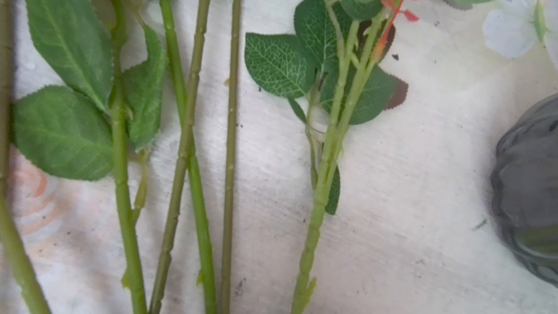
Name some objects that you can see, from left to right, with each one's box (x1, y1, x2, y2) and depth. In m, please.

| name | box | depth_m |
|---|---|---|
| green artificial flower stem | [132, 149, 150, 227] | 0.130 |
| green artificial flower stem | [305, 75, 321, 190] | 0.143 |
| green artificial flower stem | [325, 10, 386, 186] | 0.141 |

